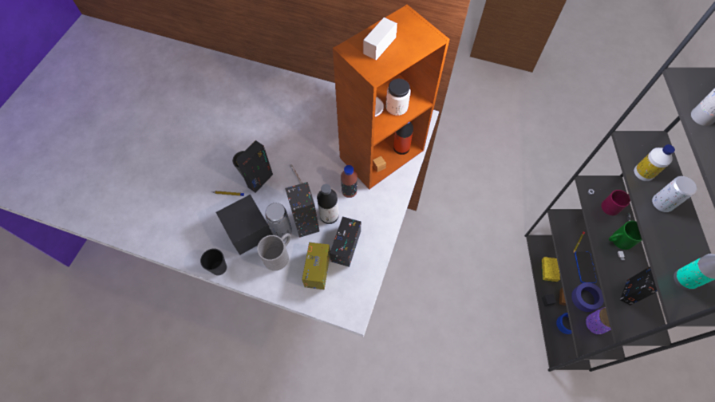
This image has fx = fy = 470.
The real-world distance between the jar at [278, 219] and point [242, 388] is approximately 3.6 feet.
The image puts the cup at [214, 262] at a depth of 4.9 feet.
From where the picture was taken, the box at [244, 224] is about 4.7 feet away.
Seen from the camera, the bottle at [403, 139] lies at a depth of 5.2 feet.
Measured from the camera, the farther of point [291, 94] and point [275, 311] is point [275, 311].
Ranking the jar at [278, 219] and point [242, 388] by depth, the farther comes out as point [242, 388].
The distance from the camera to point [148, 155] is 5.5 feet.
